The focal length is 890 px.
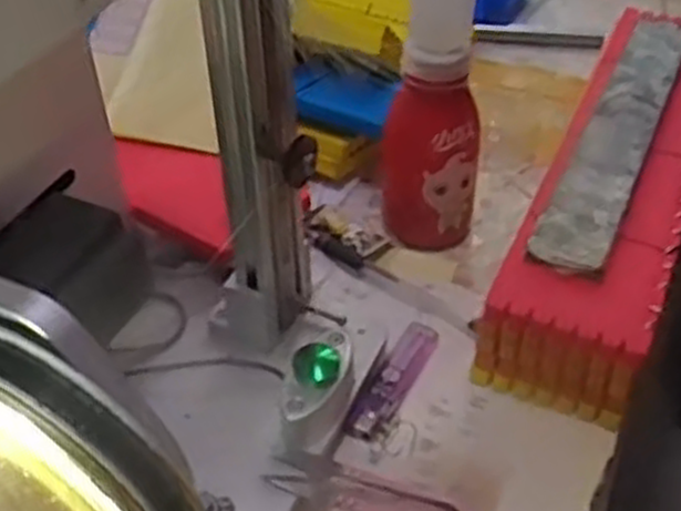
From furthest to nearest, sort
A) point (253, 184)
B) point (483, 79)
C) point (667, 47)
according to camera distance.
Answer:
point (483, 79)
point (667, 47)
point (253, 184)

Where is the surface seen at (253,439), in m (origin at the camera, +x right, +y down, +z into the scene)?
(-0.043, 0.090, 0.442)

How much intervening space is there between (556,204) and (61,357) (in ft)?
1.077

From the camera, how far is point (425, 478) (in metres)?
0.449

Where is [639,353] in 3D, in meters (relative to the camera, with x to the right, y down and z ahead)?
(0.144, 0.047, 0.433)

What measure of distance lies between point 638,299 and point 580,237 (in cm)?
4.4

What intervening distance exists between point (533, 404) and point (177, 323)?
0.652 ft

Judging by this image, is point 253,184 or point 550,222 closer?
point 253,184

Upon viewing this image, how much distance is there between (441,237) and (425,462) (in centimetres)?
16.0

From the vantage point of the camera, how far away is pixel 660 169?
53.0cm

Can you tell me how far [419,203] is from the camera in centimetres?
54.8

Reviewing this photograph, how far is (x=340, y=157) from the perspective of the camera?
59.9 cm

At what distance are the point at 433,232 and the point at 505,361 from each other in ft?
0.379

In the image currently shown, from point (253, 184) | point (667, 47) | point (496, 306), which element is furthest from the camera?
point (667, 47)

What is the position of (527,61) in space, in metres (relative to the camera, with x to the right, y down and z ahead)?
(0.154, -0.160, 0.723)

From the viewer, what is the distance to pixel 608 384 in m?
0.453

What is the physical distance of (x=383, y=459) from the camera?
1.510 ft

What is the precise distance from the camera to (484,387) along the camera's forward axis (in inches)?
19.21

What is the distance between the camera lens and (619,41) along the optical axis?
0.645 metres

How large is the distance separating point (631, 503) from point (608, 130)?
2.362 feet

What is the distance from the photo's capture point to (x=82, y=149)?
481 mm

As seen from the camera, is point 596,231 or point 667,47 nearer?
point 596,231
